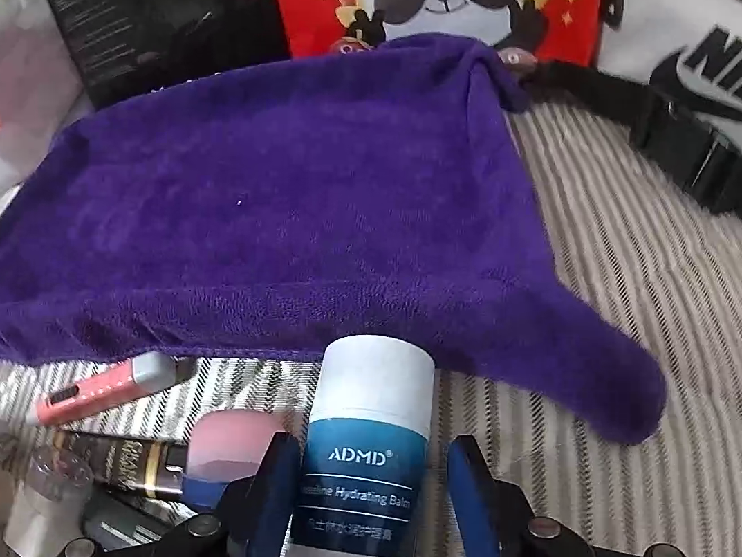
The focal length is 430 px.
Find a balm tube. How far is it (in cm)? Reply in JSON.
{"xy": [366, 468], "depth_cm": 10.4}
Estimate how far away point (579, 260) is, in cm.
17.3
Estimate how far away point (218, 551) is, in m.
0.070
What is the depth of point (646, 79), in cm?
21.0
